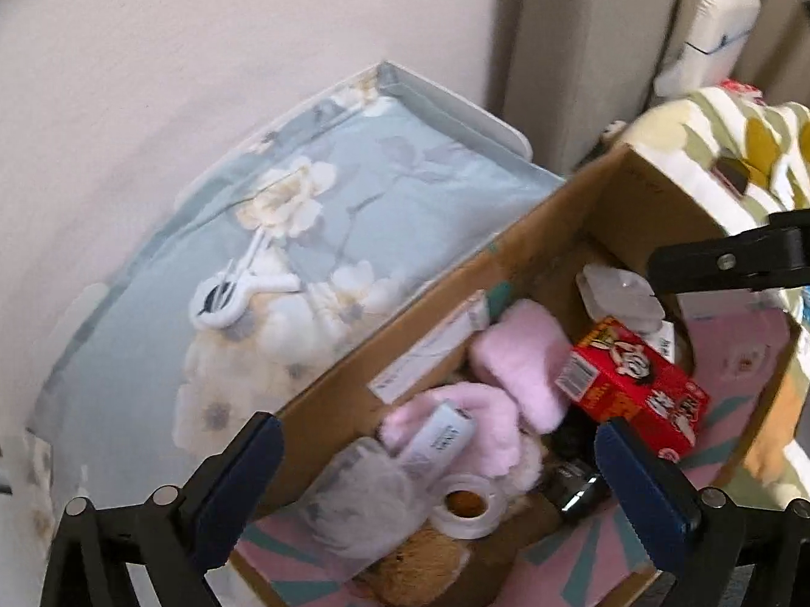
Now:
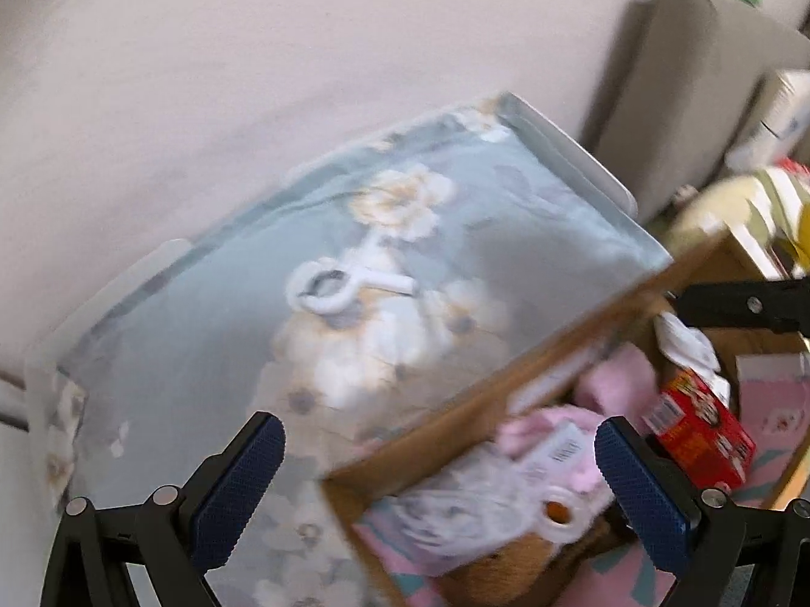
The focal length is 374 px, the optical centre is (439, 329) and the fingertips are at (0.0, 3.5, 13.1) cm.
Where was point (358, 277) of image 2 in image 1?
[244, 285]
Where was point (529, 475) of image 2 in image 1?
[412, 468]
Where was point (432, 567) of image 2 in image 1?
[343, 571]
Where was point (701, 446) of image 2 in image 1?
[630, 408]
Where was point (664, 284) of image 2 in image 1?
[560, 224]
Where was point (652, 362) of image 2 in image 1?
[558, 318]
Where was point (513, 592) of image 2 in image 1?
[425, 595]
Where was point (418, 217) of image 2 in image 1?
[301, 211]
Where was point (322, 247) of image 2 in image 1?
[217, 262]
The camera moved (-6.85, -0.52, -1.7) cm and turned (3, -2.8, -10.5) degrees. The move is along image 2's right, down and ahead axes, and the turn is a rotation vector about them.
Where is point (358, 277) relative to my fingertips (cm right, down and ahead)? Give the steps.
Same point in image 1: (244, 285)
Lens distortion: too large to triangulate
Depth ≈ 31.0 cm
Right of the camera ≈ -6.9 cm
Down from the camera ≈ -4.4 cm
From the fingertips = (right, down, depth) - fingertips = (-6.9, -4.4, 31.0) - (0.0, 3.5, 13.1) = (-6.9, -7.9, 17.9) cm
Between the fingers? no
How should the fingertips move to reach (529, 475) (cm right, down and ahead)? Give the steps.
Same point in image 1: (412, 468)
Lens distortion: too large to triangulate
Depth ≈ 21.0 cm
Right of the camera ≈ 5.5 cm
Down from the camera ≈ 8.9 cm
From the fingertips = (right, down, depth) - fingertips = (5.5, 8.9, 21.0) - (0.0, 3.5, 13.1) = (5.5, 5.4, 7.9) cm
Between the fingers? no
